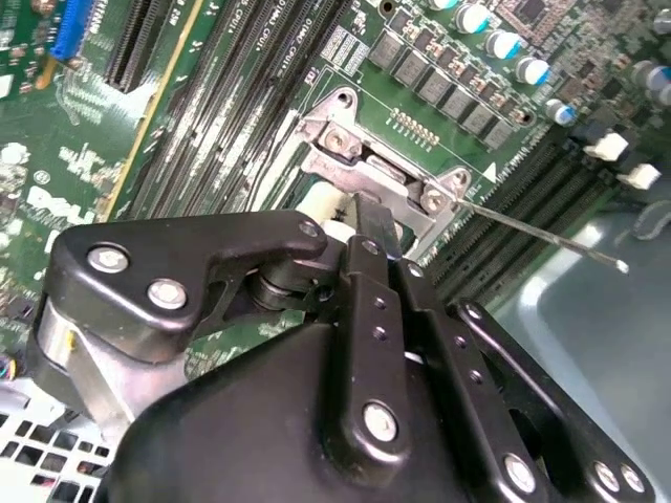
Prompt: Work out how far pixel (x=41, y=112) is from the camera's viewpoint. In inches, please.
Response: ~5.8 in

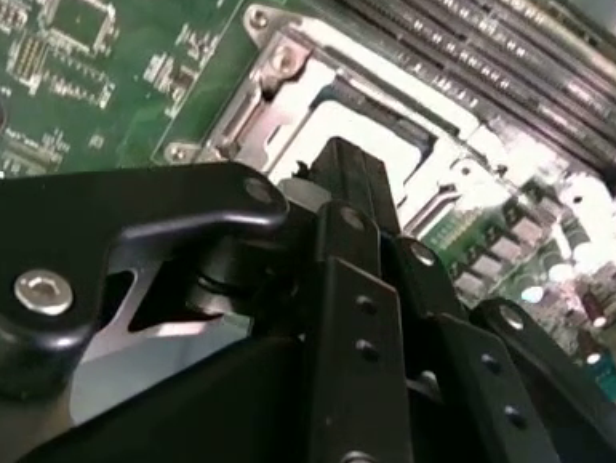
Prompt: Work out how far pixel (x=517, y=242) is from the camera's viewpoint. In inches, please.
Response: ~9.0 in

